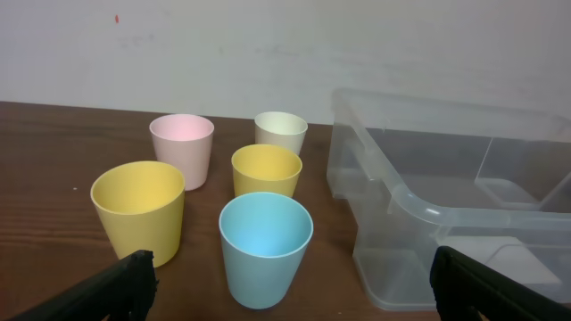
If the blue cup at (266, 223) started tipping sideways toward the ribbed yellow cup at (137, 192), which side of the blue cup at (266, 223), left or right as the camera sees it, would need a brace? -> left
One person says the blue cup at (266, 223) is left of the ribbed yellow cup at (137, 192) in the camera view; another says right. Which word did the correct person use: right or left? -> right
